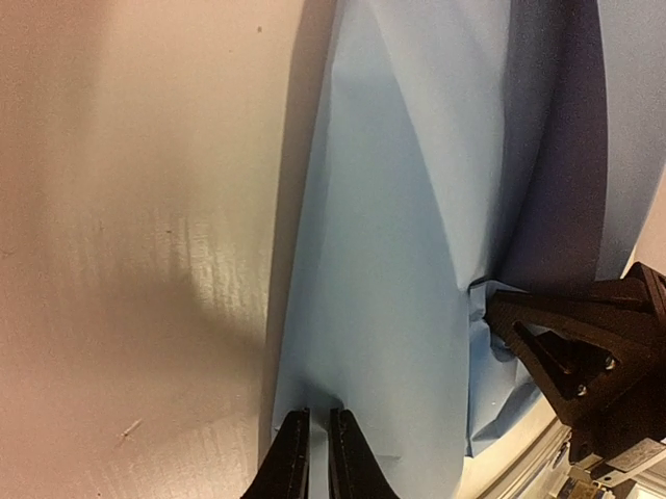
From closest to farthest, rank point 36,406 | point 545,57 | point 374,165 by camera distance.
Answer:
1. point 36,406
2. point 374,165
3. point 545,57

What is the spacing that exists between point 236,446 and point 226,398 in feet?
0.069

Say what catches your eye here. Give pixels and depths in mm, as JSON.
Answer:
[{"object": "paper", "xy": [385, 260], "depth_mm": 114}]

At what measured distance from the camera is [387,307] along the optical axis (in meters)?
0.117

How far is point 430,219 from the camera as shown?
12.4 cm

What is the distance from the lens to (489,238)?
14.9cm

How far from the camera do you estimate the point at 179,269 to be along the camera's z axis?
81 mm

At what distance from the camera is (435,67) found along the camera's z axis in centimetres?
11.1

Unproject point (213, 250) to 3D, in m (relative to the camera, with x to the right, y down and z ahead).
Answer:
(-0.027, 0.002, 0.085)

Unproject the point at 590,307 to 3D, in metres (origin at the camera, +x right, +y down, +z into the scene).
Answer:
(0.109, 0.026, 0.115)

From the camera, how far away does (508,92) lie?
14.1 cm

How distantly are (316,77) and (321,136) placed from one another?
0.017 m

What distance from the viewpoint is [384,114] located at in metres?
0.103

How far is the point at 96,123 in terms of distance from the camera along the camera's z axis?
0.064 m

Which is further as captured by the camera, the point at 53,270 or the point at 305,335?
the point at 305,335

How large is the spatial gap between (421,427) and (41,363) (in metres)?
0.152

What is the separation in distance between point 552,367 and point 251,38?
0.170 meters

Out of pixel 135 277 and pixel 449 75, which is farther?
pixel 449 75
